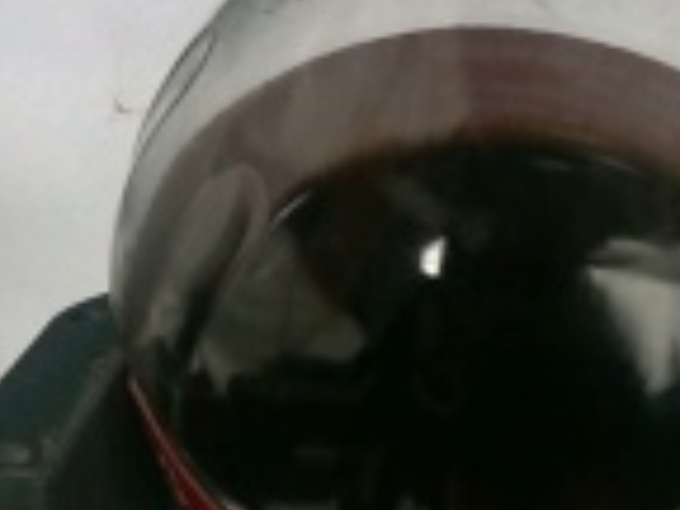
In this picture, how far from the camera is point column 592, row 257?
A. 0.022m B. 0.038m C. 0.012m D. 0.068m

D.

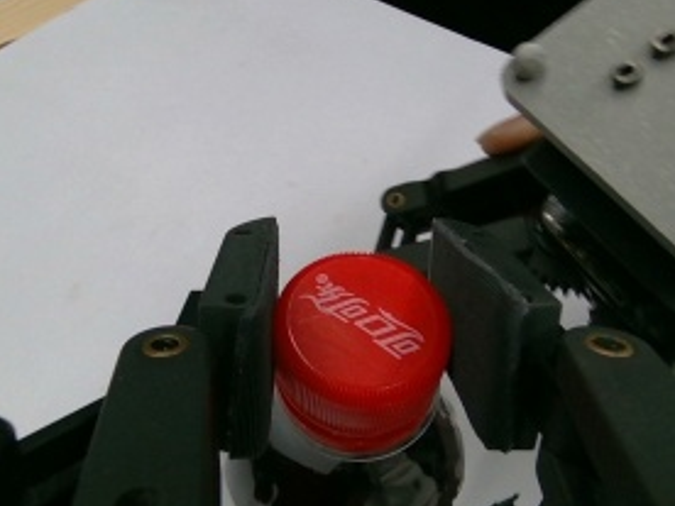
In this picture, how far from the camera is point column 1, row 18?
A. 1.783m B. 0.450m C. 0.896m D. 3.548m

B.

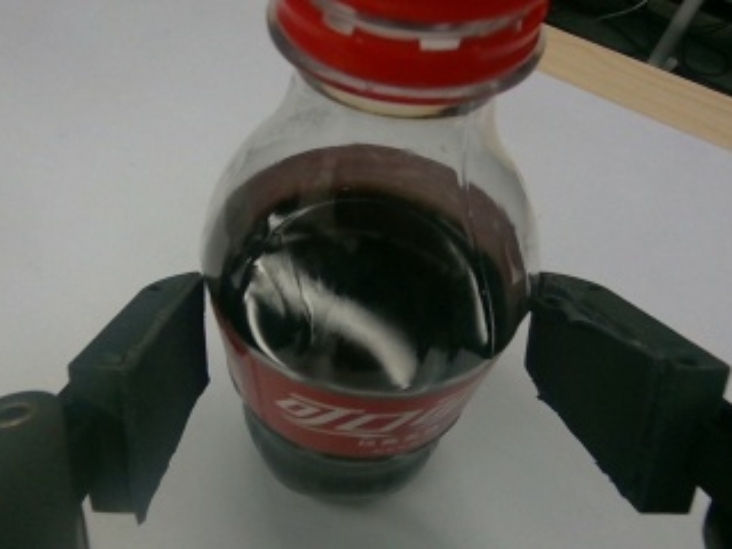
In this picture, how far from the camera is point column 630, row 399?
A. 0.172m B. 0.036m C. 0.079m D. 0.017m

C.

